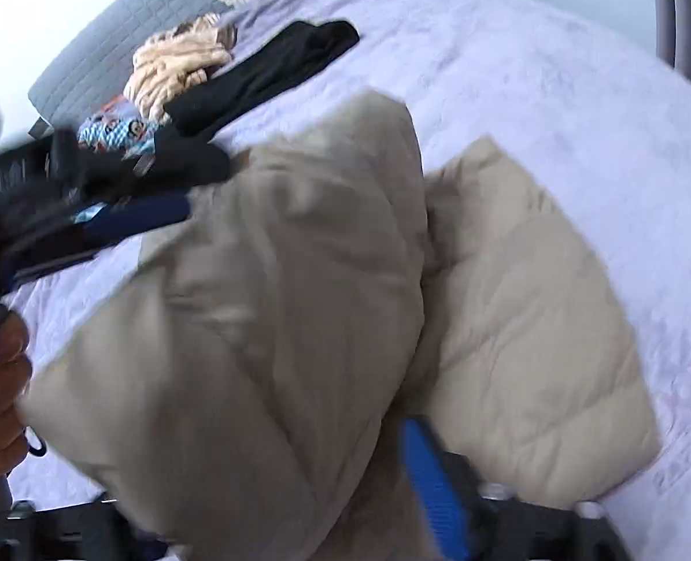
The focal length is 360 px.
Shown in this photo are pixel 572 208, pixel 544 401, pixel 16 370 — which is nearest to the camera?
pixel 16 370

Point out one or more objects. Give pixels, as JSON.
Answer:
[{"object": "jacket", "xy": [255, 313]}]

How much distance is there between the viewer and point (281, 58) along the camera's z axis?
659 mm

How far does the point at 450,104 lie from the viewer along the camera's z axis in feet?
1.32

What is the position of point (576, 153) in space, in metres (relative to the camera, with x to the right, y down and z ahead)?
(0.241, -0.140, 0.298)

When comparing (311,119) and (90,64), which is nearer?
(311,119)

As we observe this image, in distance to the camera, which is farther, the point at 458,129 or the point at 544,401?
the point at 458,129

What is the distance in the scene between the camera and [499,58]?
427 mm

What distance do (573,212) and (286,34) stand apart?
793 millimetres

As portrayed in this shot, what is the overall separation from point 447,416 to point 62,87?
80.05 inches

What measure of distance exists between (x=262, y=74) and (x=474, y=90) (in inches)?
18.05

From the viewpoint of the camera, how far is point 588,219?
0.842ft

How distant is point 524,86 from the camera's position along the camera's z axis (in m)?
0.38

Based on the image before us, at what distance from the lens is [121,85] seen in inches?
49.54

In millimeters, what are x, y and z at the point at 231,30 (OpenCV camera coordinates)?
(-348, -884, 969)

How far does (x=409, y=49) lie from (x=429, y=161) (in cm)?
32.2

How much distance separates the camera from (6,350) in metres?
0.10

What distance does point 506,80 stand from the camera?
15.54 inches
